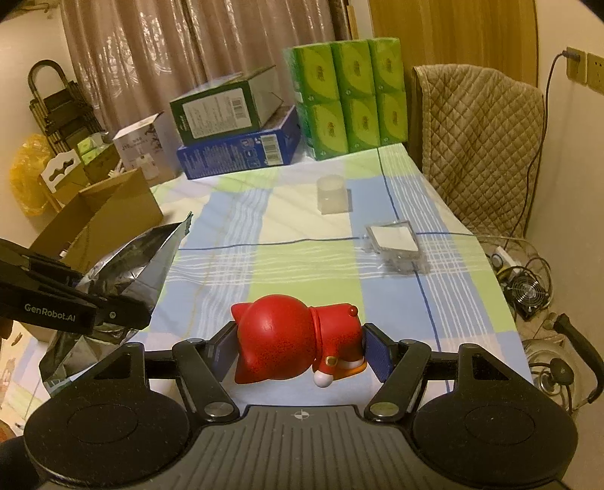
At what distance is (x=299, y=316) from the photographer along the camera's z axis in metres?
0.119

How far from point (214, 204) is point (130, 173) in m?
0.196

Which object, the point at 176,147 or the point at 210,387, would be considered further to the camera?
the point at 176,147

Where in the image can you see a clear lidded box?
[395, 241]

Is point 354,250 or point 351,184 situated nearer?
point 354,250

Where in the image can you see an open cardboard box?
(94,218)

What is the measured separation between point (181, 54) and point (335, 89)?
1.352 meters

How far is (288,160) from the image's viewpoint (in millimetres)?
615

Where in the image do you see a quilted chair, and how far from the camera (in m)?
(475,150), 0.618 m

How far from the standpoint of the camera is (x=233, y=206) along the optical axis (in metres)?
0.531

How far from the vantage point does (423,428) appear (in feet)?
0.157

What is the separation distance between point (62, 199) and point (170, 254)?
58.17 inches

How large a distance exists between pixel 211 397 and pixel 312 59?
0.590m

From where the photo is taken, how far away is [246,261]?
16.35 inches

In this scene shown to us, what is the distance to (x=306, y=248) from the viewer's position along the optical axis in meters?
0.409

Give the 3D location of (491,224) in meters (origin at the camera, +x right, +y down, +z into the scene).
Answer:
(0.608, -0.115, 0.749)

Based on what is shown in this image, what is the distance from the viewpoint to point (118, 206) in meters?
0.413

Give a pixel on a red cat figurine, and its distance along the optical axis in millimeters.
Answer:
(290, 339), 113 millimeters

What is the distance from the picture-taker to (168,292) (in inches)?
15.51

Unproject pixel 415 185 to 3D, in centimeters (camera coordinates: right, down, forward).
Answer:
(20.9, -13.9, 47.6)

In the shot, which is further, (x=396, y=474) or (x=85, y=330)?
(x=85, y=330)
